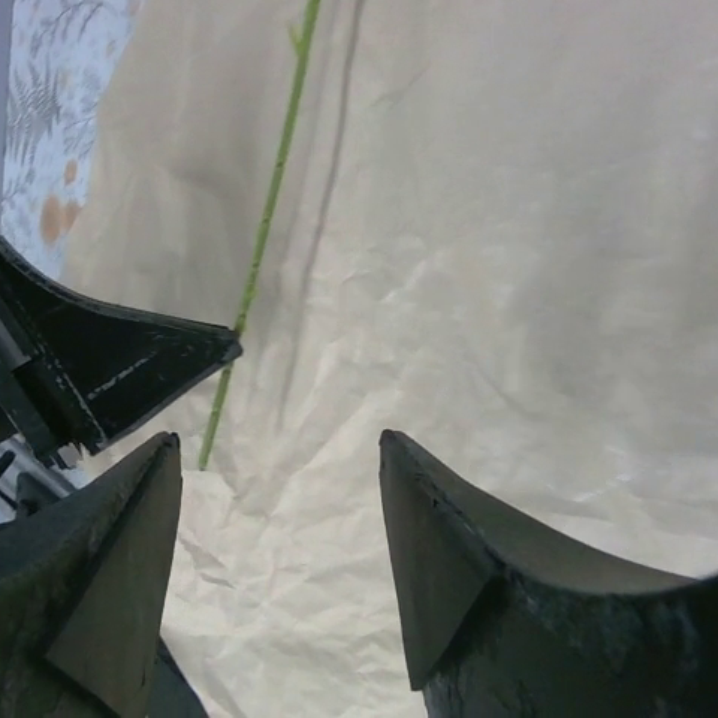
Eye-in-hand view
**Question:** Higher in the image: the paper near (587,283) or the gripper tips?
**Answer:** the paper near (587,283)

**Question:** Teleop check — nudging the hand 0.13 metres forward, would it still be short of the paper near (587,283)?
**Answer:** no

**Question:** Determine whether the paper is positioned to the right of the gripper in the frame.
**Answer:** yes

